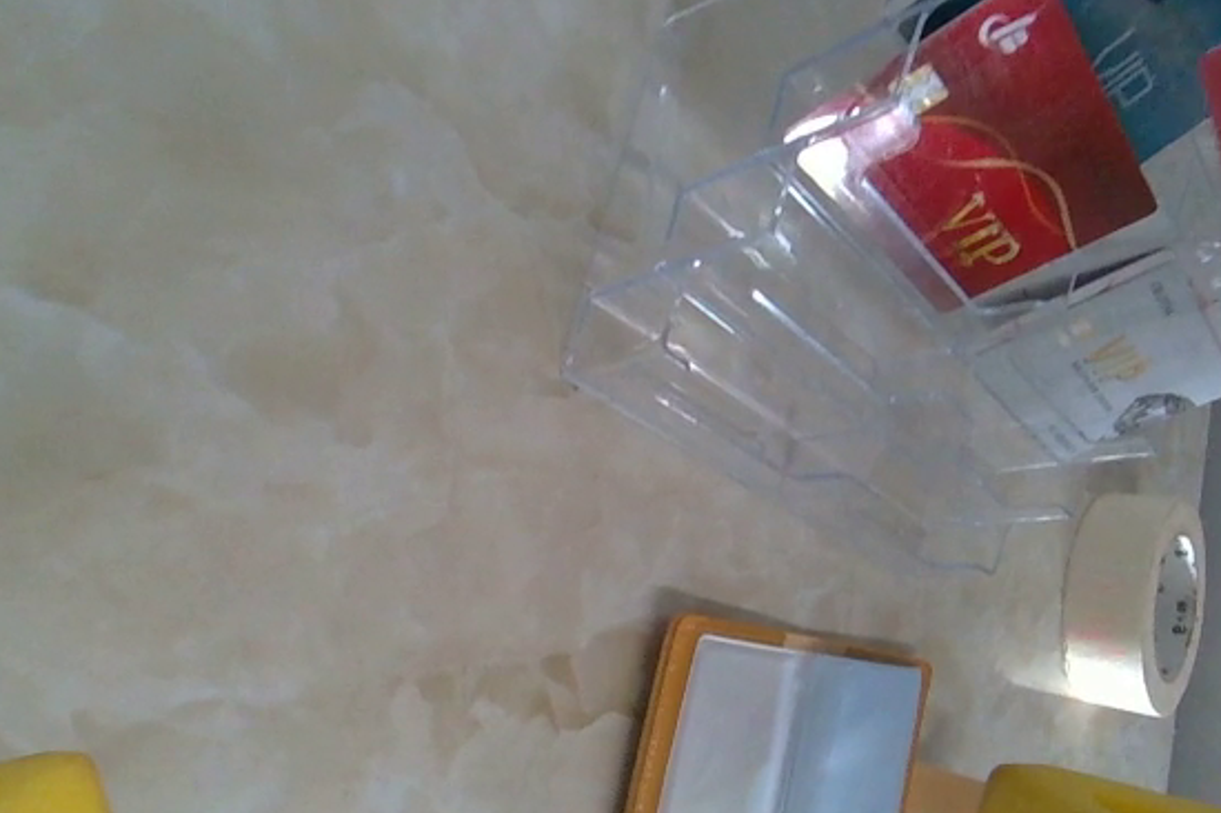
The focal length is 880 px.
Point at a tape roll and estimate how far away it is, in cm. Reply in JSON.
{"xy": [1137, 600], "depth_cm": 42.7}
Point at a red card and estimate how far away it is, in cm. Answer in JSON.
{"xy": [1004, 158], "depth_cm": 19.3}
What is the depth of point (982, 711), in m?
0.39
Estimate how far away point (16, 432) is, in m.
0.14
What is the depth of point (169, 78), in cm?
15.2
